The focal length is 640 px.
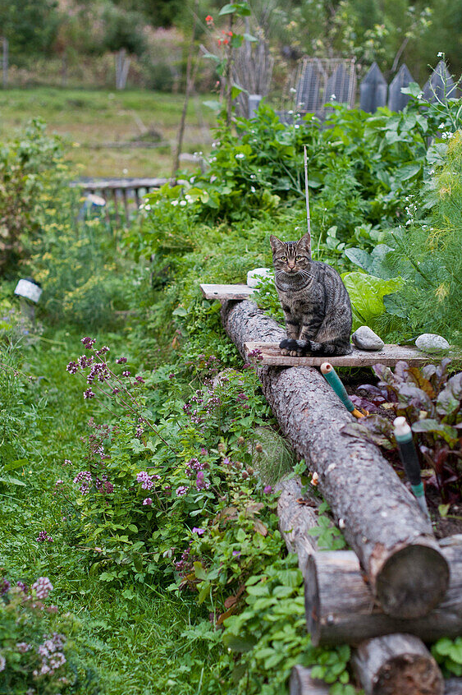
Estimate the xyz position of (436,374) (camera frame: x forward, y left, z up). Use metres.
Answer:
(2.92, -0.93, -0.12)

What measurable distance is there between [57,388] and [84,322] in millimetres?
1402

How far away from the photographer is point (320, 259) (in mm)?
4639

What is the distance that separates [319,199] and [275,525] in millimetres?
3361

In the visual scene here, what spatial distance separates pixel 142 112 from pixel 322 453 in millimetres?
18913

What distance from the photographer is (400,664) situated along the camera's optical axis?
1804 mm

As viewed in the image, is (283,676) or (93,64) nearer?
(283,676)

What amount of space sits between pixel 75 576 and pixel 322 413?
1426mm

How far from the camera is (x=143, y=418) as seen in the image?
3.64 m

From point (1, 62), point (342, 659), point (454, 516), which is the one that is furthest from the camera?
point (1, 62)

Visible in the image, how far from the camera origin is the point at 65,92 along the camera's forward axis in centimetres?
2111

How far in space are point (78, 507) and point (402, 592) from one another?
6.64 ft

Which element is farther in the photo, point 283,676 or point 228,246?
point 228,246

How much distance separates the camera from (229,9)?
5915 millimetres

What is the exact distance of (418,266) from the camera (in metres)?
3.69

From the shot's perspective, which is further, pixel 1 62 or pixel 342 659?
pixel 1 62

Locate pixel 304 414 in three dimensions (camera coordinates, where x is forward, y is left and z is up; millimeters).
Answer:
(2840, -324, -298)

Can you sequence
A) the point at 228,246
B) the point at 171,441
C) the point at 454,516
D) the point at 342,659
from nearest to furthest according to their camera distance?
the point at 342,659 < the point at 454,516 < the point at 171,441 < the point at 228,246

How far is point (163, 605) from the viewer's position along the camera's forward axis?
286 cm

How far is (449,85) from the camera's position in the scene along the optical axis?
5100 millimetres

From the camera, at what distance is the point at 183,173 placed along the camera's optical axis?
6537mm

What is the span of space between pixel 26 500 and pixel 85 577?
76cm

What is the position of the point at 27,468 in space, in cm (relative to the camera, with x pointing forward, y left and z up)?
(381, 122, -73)
